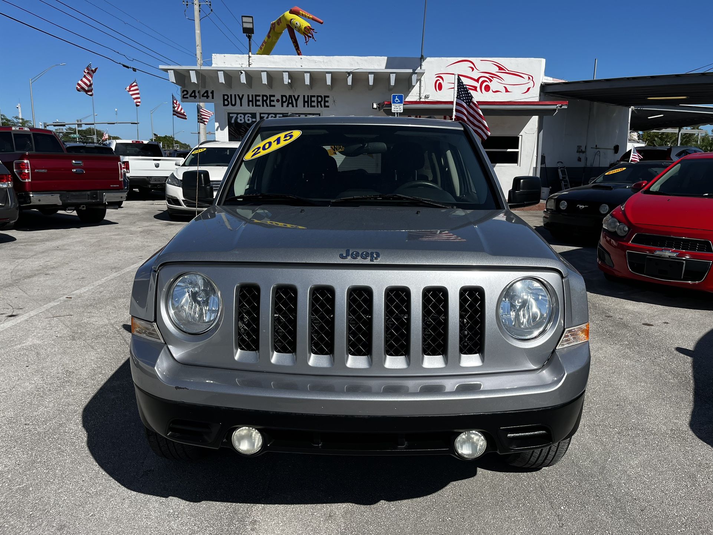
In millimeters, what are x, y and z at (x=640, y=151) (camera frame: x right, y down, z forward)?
(11134, -4531, 22359)

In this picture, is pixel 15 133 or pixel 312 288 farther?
pixel 15 133

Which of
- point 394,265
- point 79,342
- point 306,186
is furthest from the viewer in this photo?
point 79,342

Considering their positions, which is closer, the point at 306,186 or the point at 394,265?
the point at 394,265

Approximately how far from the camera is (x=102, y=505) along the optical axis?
2492 mm

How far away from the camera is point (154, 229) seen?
11914 mm

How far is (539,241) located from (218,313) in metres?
1.39

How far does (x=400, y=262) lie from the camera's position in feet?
6.97

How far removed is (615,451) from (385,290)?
1.81 metres

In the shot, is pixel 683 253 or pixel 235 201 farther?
pixel 683 253

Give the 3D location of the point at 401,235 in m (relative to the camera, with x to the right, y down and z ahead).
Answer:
(0.19, -0.13, 2.39)

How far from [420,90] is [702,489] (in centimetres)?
1908

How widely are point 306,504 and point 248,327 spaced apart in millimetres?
903

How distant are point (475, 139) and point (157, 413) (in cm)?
258

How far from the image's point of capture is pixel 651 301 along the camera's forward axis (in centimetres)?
635

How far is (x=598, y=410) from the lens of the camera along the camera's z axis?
355cm

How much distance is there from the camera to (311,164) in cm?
348

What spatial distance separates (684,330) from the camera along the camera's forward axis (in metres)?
5.26

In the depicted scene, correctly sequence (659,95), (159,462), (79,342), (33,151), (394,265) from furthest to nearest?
(659,95)
(33,151)
(79,342)
(159,462)
(394,265)

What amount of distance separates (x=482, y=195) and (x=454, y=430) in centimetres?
164

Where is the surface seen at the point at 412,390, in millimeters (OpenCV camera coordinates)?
(204, 447, 2068)

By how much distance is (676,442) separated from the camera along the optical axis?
10.4 feet

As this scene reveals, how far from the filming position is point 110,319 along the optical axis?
5.33 meters
